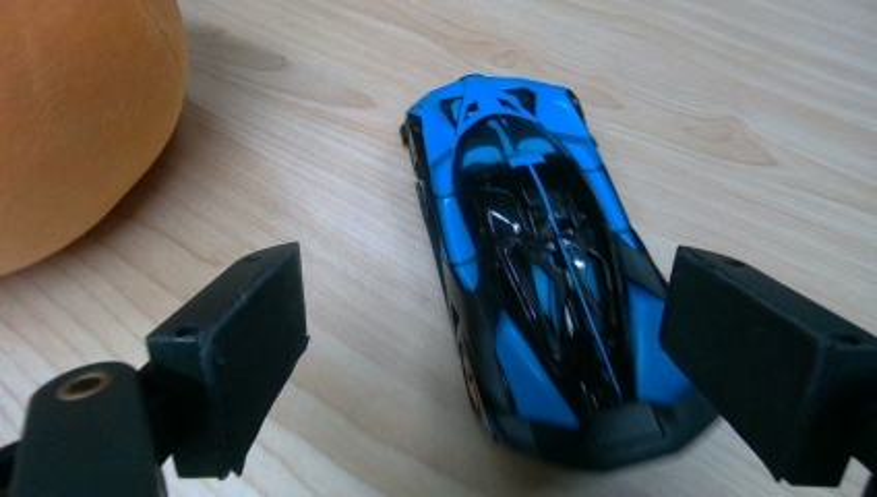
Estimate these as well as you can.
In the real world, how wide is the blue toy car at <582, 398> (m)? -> 0.064
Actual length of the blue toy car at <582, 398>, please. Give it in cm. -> 14.3
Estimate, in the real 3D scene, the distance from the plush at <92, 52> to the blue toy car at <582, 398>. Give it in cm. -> 16.0
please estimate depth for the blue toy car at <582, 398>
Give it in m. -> 0.119
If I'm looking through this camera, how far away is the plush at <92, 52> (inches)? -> 4.7
